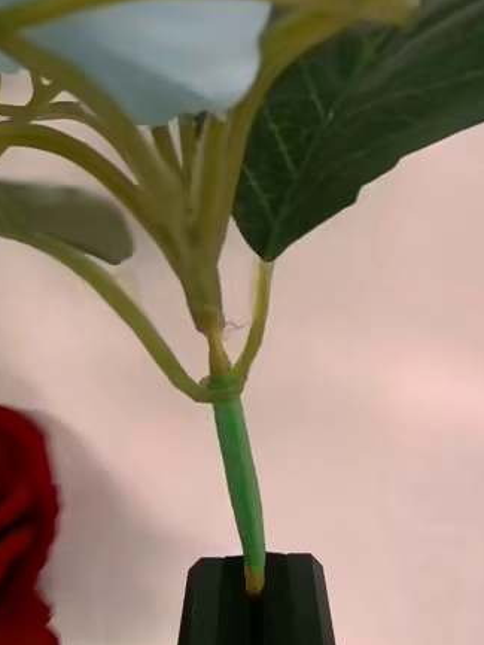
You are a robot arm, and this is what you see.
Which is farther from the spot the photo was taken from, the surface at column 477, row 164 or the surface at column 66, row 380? The surface at column 66, row 380 lies farther out.
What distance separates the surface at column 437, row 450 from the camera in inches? 7.3 inches or so.
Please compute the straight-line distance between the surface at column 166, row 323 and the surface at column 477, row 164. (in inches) It comes to 4.1 inches.
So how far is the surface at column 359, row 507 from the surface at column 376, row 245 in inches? About 3.3 inches.
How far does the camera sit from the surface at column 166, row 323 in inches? 7.3 inches, roughly.
